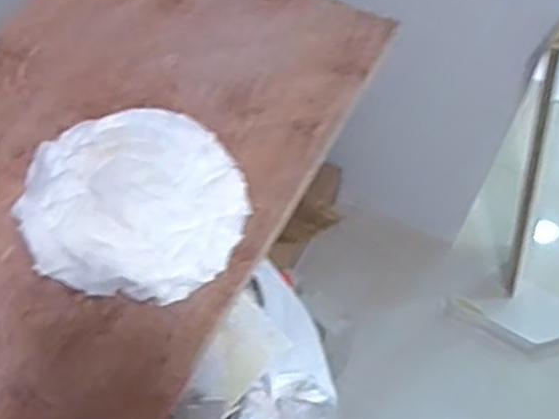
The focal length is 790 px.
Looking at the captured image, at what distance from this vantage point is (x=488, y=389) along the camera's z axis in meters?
1.519

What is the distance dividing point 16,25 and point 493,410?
1.137m

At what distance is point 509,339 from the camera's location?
5.124 ft

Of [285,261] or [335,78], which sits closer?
[335,78]

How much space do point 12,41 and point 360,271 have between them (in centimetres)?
102.4

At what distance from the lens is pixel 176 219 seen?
640 mm

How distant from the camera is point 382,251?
162.5cm

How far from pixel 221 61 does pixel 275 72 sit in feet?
0.167

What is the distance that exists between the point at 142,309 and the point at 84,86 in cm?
23.5

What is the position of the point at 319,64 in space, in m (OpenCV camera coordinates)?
(0.036, -0.133, 0.742)

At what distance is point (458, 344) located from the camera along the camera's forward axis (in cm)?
154.4

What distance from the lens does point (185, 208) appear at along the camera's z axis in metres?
0.645

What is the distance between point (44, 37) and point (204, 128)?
0.637 feet

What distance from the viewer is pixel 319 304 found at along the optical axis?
137.7 cm

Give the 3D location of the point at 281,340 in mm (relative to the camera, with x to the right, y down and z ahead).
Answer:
(2, 134, 809)

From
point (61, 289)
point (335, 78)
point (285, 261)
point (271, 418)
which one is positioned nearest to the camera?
point (61, 289)

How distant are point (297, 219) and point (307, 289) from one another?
0.517 feet

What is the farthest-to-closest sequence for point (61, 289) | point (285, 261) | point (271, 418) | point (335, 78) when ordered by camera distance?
point (285, 261)
point (271, 418)
point (335, 78)
point (61, 289)

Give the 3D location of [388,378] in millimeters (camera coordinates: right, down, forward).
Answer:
(206, 321, 1506)

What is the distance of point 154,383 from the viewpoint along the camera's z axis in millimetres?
570

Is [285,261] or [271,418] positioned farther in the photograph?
[285,261]

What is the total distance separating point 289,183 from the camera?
67.0 cm

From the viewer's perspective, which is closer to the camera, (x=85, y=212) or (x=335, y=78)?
(x=85, y=212)
